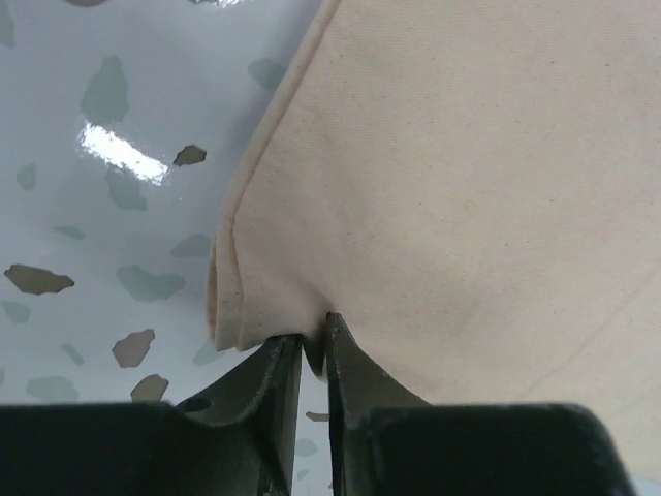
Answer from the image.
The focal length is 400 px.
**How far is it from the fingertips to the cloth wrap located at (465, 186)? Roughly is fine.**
The gap is 72mm.

